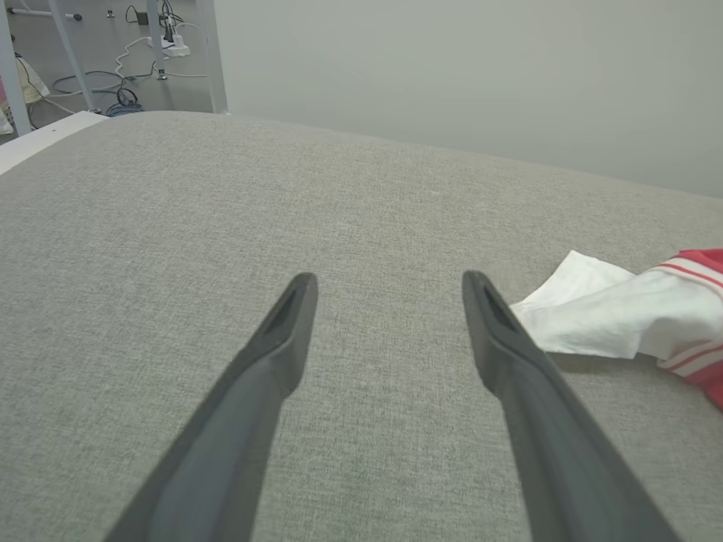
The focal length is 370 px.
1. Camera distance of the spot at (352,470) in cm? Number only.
15.8
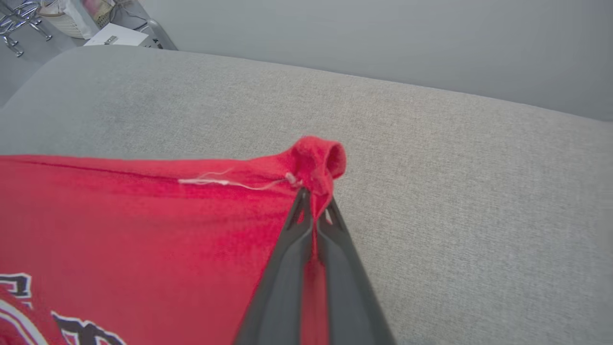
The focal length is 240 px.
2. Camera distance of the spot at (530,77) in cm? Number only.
37.6
